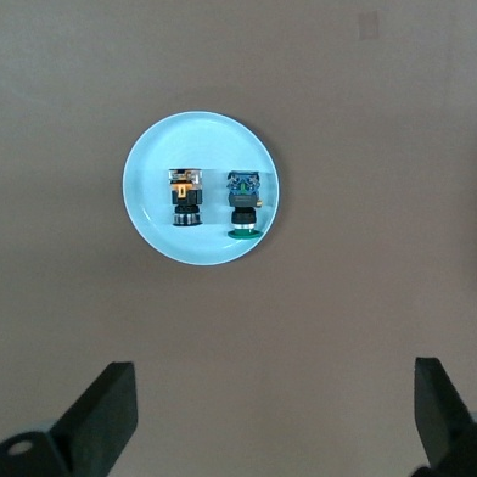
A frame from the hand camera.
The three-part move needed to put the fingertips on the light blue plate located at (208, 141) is 0.108 m to the left, 0.084 m up and 0.402 m forward.
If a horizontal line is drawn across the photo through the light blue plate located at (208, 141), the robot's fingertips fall below it.
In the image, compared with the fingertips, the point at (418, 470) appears lower.
